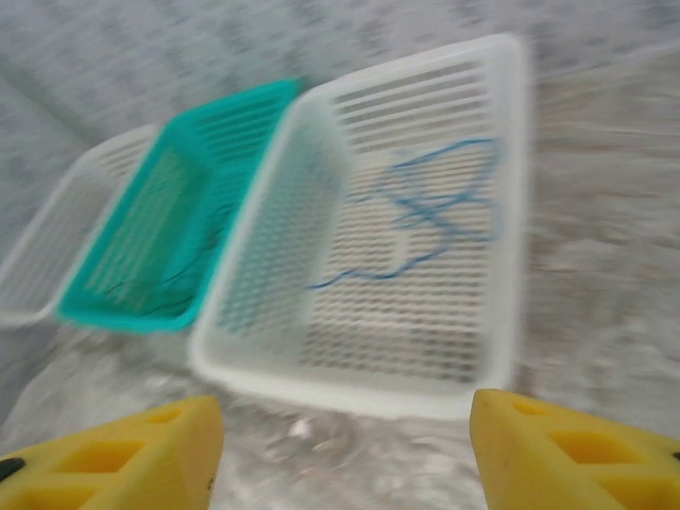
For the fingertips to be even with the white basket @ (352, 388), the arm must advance 13.7 cm.
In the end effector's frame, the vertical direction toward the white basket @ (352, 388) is down.
